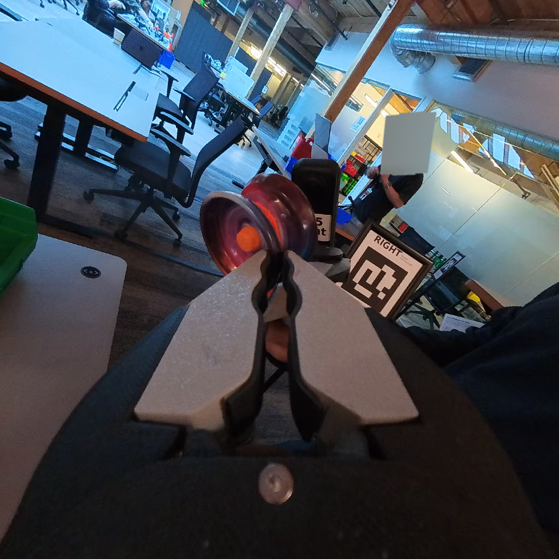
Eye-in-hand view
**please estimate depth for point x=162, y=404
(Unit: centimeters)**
6.6 cm from the camera.

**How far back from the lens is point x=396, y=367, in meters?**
Somewhere near 0.075 m.

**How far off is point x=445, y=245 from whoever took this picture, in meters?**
I'd estimate 3.606 m.

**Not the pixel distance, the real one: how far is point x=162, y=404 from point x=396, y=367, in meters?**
Roughly 0.058 m in a straight line.

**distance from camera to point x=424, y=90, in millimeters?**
That's 4504 mm.

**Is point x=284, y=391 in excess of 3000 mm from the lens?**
No

